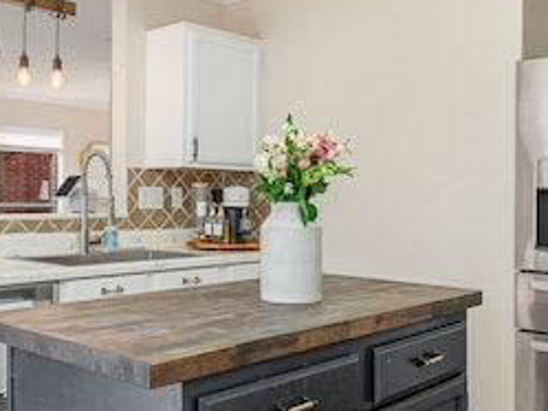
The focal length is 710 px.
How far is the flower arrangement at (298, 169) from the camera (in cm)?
197.4
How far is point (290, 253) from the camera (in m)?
2.000
